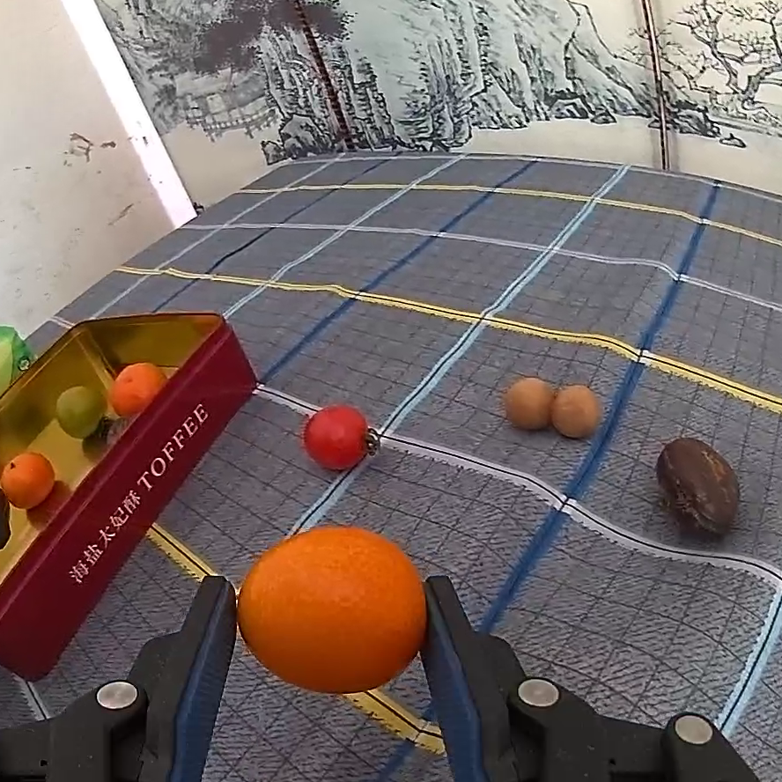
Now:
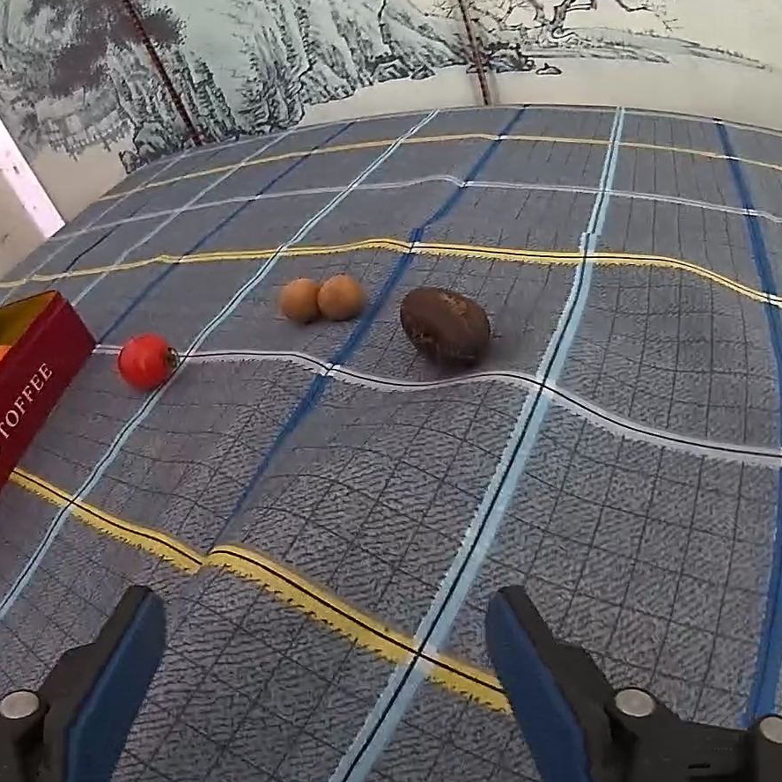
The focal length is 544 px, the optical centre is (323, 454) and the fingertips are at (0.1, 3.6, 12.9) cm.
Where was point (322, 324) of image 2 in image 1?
[549, 438]
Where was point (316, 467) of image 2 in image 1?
[574, 657]
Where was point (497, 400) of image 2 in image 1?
[749, 597]
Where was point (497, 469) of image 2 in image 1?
[740, 677]
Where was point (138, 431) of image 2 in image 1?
[324, 524]
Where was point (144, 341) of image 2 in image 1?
[338, 413]
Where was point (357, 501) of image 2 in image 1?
[618, 705]
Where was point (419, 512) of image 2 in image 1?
[670, 720]
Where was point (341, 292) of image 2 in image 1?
[582, 410]
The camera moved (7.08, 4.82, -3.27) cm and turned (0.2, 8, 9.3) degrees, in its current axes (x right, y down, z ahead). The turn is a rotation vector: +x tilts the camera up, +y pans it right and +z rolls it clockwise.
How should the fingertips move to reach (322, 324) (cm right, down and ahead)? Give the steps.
In image 1: (549, 438)
Lens distortion: too large to triangulate
Estimated depth ≈ 28.8 cm
Right of the camera = (x - centre x) × depth / focal length = (322 - 323) × 28.8 / 544 = -0.1 cm
Down from the camera = (y - centre y) × depth / focal length = (324 - 454) × 28.8 / 544 = -6.9 cm
From the fingertips = (right, down, depth) - fingertips = (-0.1, -6.9, 28.8) - (0.1, 3.6, 12.9) = (-0.2, -10.5, 15.9) cm
Is that point where the fingertips would close? no
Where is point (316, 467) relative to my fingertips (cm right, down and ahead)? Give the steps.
In image 1: (574, 657)
Lens distortion: too large to triangulate
Estimated depth ≈ 20.2 cm
Right of the camera = (x - centre x) × depth / focal length = (316 - 323) × 20.2 / 544 = -0.3 cm
Down from the camera = (y - centre y) × depth / focal length = (467 - 454) × 20.2 / 544 = 0.5 cm
From the fingertips = (right, down, depth) - fingertips = (-0.3, 0.5, 20.2) - (0.1, 3.6, 12.9) = (-0.4, -3.1, 7.3) cm
Is that point where the fingertips would close? no
